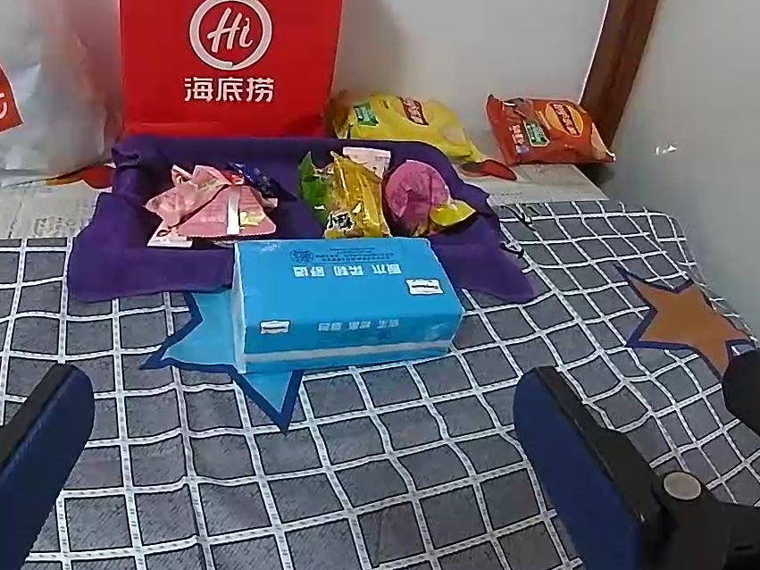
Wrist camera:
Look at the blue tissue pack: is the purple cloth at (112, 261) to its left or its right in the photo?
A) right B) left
B
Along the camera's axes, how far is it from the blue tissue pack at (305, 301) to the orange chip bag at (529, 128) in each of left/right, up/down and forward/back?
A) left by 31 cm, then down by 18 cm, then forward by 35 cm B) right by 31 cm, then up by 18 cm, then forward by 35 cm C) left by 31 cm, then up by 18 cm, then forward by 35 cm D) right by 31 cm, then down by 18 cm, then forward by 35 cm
B
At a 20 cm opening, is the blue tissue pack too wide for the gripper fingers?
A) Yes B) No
B
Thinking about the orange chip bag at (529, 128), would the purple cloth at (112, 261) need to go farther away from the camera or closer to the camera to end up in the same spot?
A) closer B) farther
B
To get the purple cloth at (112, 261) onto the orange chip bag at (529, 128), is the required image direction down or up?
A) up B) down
A
